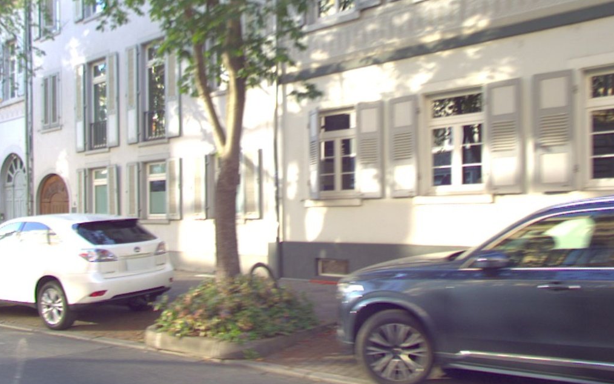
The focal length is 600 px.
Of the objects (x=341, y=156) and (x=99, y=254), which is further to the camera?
(x=341, y=156)

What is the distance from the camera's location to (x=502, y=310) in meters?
5.11

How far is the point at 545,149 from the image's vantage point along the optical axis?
942 cm

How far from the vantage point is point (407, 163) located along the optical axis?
10.9 meters

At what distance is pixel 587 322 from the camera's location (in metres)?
4.77

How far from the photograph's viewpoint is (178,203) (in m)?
15.0

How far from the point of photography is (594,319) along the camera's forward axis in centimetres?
479

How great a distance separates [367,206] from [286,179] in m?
2.11

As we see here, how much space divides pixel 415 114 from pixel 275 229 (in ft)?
12.4

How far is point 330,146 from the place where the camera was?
488 inches

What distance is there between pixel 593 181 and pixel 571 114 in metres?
1.02

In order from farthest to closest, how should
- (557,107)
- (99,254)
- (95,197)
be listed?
(95,197), (557,107), (99,254)

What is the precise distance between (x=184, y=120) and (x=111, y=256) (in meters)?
6.90

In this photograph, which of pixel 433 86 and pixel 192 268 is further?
pixel 192 268

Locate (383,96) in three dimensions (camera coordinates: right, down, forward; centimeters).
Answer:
(140, -172, 1134)

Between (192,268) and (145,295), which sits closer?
(145,295)

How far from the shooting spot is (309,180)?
1244 cm

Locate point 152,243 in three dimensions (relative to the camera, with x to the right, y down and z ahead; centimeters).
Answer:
(-247, 80, 946)

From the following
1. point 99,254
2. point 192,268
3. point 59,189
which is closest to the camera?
point 99,254

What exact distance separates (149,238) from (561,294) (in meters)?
6.52

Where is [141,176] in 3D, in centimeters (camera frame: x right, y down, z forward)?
(-450, -41, 1619)

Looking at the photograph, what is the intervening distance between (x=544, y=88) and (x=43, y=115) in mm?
16019

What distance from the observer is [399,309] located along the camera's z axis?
18.3ft
